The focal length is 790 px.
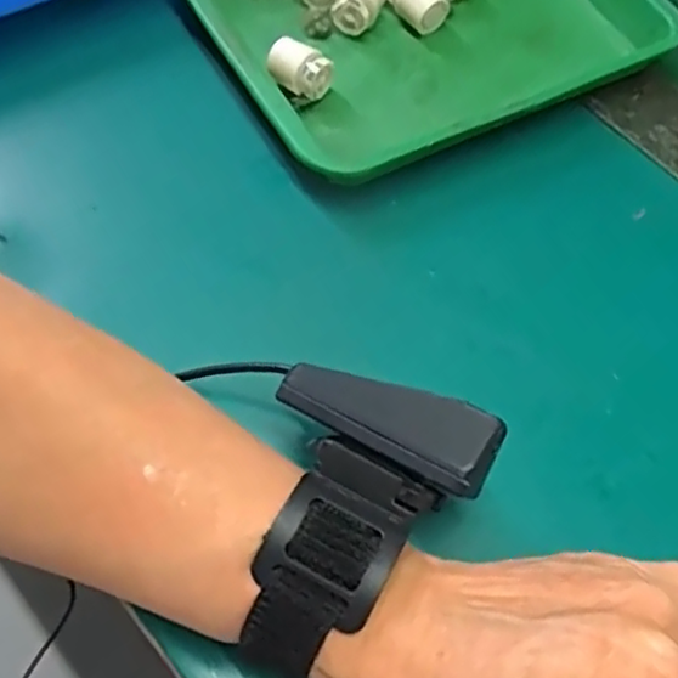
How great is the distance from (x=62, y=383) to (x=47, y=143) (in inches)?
6.91

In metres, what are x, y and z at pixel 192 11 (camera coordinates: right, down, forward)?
(-0.070, -0.156, 0.380)

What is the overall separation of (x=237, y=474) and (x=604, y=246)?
0.690 ft

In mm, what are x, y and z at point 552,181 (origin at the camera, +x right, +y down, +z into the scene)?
(100, -73, 367)

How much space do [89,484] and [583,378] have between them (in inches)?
7.82

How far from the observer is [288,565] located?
211 millimetres

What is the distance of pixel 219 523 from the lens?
0.216 metres

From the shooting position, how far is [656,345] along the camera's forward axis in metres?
0.330

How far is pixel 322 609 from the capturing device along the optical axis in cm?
20.8

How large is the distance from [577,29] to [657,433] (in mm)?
213

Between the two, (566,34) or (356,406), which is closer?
(356,406)

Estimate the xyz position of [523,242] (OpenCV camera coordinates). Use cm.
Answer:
(8.2, -4.3, 34.8)

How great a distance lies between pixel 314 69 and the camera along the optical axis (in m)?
0.358

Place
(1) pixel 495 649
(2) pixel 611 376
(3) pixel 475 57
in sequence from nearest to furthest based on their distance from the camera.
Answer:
(1) pixel 495 649
(2) pixel 611 376
(3) pixel 475 57

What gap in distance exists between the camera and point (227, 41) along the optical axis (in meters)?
0.358

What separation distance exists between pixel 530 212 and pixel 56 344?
0.218 meters

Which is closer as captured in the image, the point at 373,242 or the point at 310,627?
the point at 310,627

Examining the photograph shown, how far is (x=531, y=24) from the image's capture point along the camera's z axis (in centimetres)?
40.5

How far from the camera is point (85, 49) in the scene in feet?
1.260

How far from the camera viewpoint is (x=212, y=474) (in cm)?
22.4

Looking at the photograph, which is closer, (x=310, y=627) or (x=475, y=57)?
(x=310, y=627)

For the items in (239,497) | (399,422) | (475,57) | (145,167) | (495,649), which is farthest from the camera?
(475,57)

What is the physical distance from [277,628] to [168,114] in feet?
0.803
